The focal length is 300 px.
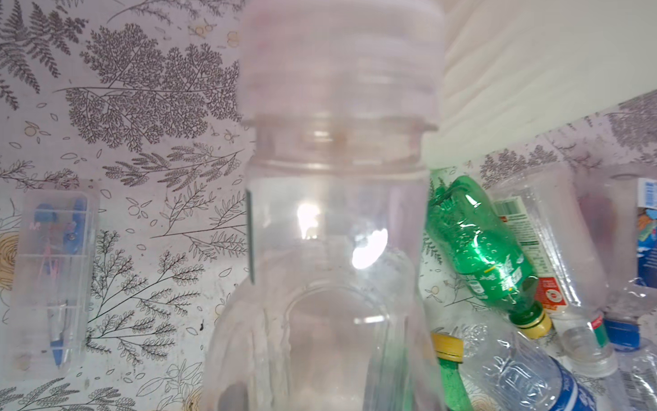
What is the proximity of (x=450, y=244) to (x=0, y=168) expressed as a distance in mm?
374

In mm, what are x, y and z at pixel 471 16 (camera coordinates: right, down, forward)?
(62, -76, 136)

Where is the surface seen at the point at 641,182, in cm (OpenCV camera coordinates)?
(32.4, -2.1, 31.2)

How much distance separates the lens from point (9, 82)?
24.8cm

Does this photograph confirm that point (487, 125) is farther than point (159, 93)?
No

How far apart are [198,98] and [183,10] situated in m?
0.08

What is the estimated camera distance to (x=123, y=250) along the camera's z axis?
0.25 meters

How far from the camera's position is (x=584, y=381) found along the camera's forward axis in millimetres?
334

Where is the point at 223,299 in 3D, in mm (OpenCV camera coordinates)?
(-90, 76, 257)

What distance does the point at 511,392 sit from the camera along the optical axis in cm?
25.1

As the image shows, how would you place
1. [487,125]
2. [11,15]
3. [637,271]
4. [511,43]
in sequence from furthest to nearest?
[637,271] > [11,15] > [487,125] > [511,43]

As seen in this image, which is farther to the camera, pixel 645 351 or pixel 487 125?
pixel 645 351

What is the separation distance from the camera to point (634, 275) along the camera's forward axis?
0.30 m

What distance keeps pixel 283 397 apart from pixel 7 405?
28.4cm

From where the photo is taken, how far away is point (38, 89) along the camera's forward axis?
0.25 m

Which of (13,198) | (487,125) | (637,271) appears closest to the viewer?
(487,125)

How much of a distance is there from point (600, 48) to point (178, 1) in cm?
32.2

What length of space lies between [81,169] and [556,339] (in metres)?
0.50

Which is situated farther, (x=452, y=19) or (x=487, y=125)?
(x=487, y=125)

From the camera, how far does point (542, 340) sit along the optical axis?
1.081 feet

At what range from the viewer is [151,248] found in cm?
25.1

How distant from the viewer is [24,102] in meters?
0.25

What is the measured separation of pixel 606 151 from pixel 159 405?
571 mm
